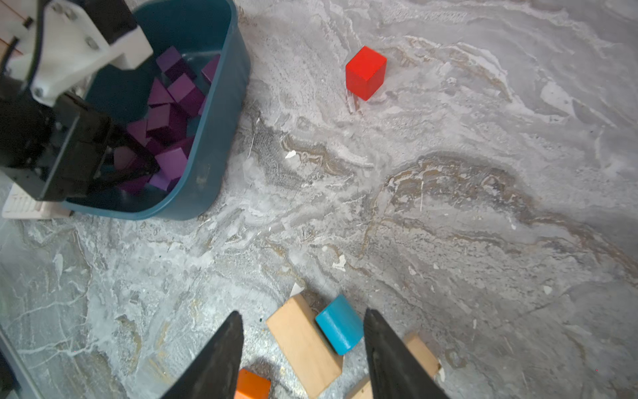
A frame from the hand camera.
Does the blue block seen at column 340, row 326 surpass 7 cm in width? Nope.
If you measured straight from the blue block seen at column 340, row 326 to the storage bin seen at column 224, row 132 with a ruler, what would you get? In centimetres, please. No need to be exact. 21
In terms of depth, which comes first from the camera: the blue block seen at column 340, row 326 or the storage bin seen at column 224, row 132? blue block
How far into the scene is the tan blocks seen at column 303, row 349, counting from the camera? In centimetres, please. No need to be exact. 17
